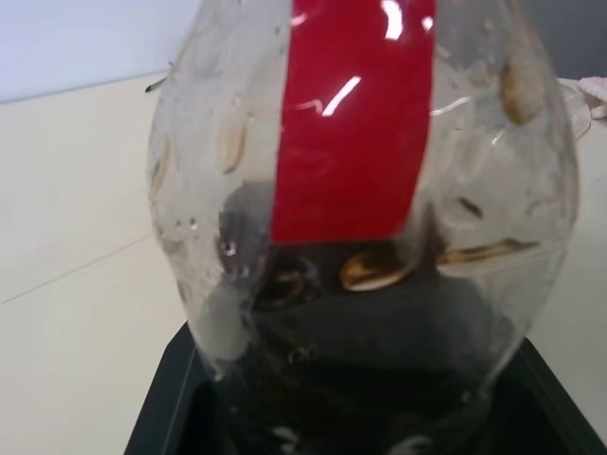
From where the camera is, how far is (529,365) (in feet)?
0.22

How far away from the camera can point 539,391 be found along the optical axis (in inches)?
2.49

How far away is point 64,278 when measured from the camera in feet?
0.66

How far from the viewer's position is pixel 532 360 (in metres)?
0.07

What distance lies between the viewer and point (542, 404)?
6.2cm

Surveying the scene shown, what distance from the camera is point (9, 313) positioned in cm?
18.2

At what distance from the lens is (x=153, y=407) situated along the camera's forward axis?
2.35 inches

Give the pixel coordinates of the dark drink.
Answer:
[379, 342]
